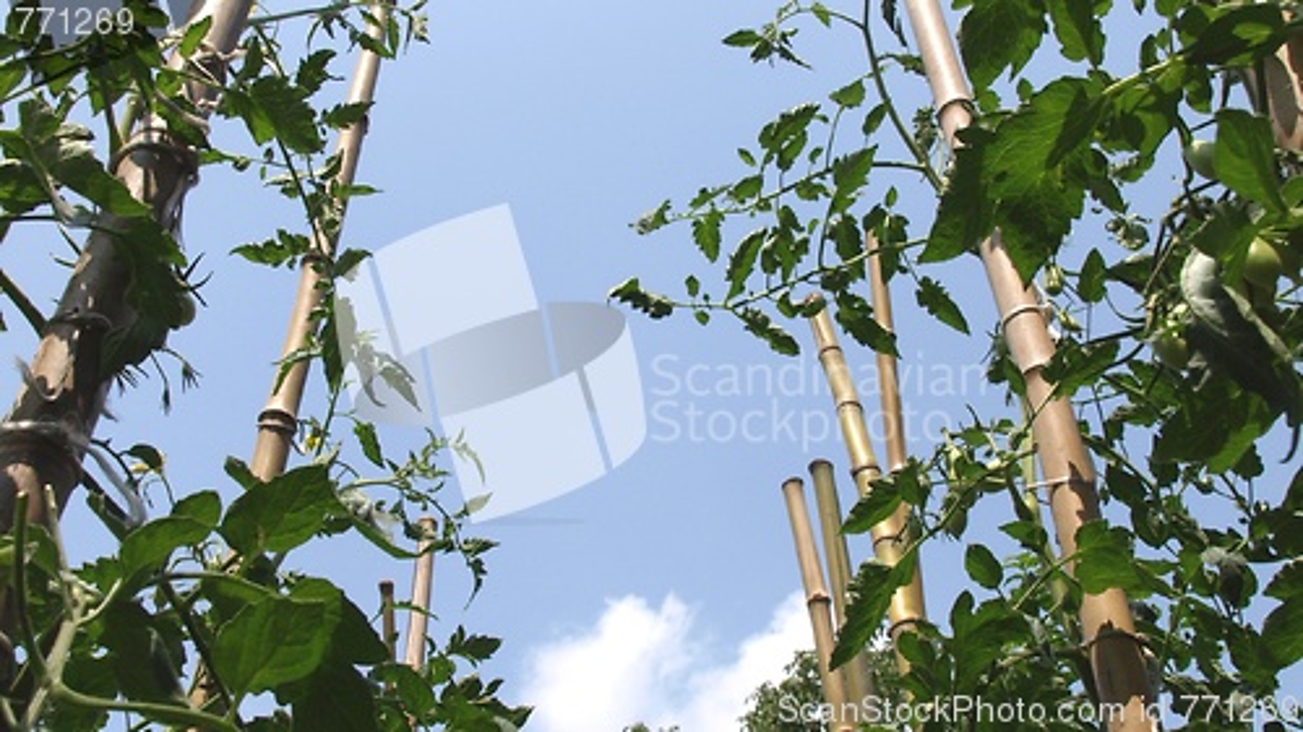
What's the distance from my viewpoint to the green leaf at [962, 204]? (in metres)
0.928 m
